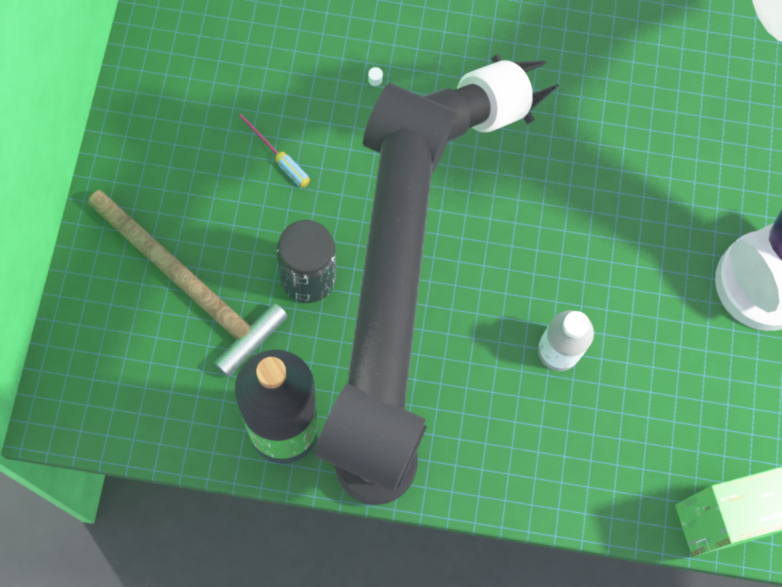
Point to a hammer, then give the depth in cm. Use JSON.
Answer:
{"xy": [194, 287], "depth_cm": 158.2}

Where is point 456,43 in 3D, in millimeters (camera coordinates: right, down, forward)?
(93, -357, 1735)

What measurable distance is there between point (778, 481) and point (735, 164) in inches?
19.54

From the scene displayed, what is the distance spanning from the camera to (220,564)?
83.03 inches

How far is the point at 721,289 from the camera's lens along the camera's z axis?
5.302 ft

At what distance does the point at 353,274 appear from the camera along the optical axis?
162.3cm

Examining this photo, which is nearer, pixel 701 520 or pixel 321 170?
pixel 701 520

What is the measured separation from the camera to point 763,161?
1.698 m

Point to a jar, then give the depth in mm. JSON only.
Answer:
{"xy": [307, 261], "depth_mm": 1490}

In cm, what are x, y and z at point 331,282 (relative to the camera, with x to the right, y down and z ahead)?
(-7.7, -1.4, 157.8)

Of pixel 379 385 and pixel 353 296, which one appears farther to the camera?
pixel 353 296

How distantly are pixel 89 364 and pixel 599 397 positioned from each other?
2.182ft

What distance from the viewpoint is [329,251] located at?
1.495 metres

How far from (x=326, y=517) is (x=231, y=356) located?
0.671 meters

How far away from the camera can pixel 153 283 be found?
1608 millimetres

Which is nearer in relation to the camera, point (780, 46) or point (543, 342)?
point (543, 342)

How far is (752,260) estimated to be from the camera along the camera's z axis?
1.518 metres

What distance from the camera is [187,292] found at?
1.587 meters

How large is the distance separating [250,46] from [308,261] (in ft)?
1.310
